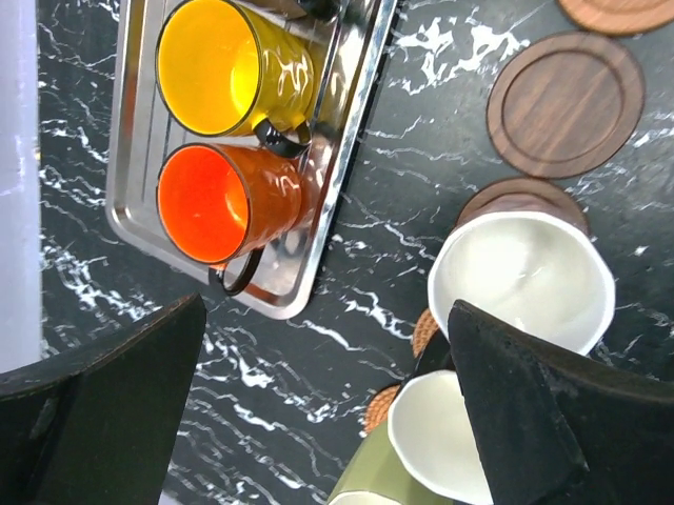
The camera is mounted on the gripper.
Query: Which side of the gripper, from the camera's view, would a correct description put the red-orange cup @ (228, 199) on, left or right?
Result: Left.
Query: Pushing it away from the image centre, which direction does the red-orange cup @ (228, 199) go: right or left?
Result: Left.
